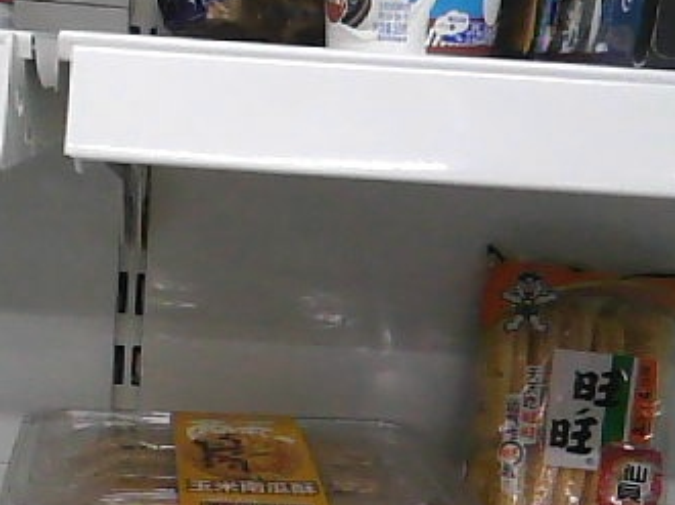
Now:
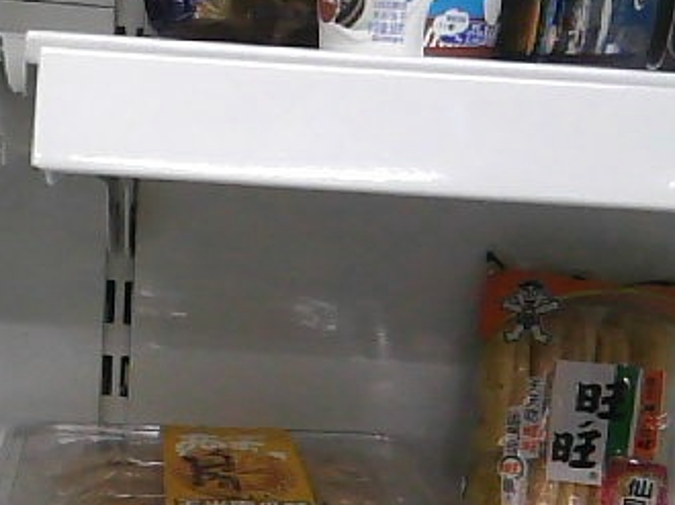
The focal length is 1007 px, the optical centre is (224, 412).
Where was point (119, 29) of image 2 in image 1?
[134, 28]
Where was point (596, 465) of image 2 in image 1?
[592, 450]
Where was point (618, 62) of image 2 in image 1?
[607, 60]
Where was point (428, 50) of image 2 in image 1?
[430, 48]
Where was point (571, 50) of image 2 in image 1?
[565, 48]
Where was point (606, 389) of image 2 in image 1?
[602, 377]
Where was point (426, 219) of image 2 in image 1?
[429, 213]
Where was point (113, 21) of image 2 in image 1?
[127, 21]
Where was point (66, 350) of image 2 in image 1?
[80, 340]
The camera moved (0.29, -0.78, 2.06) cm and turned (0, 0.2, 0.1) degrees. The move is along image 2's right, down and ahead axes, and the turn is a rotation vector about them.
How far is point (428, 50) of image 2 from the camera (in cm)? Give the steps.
Same point in image 1: (430, 48)
Lens distortion: small
With the camera's turn undone = (430, 48) rotated by (0, -0.2, -0.1) degrees = (426, 48)
Shift in x = 426 - 428 = -2 px, too small to triangulate
Estimated depth ≈ 36.2 cm
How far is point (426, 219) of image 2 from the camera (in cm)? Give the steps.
Same point in image 1: (429, 213)
Lens distortion: small
With the camera's turn undone = (429, 213) rotated by (0, -0.2, -0.1) degrees = (425, 213)
Shift in y = 213 - 219 = -6 px, too small to triangulate
Estimated depth ≈ 61.4 cm
